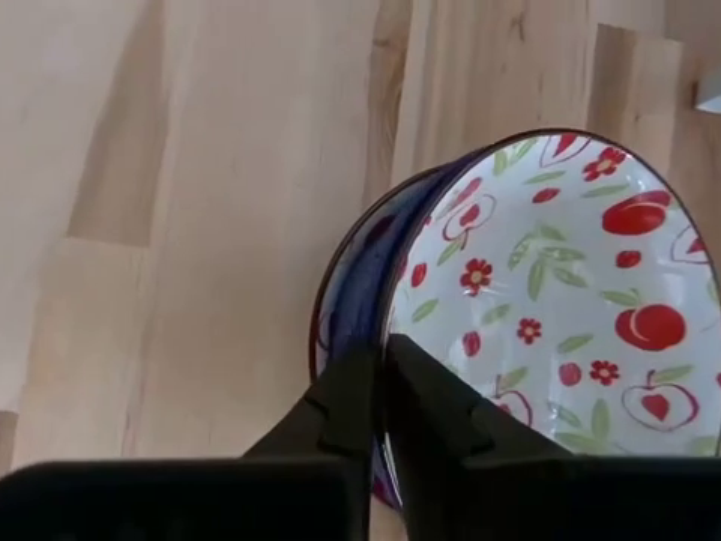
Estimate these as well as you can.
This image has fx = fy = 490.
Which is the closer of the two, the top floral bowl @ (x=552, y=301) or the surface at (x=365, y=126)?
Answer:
The top floral bowl @ (x=552, y=301).
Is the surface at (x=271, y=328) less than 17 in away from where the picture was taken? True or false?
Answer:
True.
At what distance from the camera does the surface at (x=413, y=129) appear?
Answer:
212 mm.
